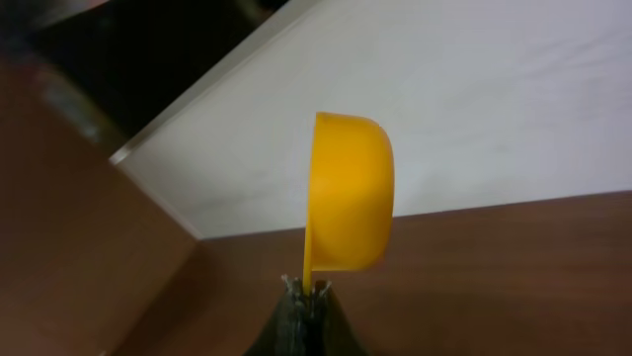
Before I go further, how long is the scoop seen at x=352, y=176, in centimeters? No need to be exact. 5 cm
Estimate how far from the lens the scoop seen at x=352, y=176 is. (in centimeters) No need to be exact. 10 cm
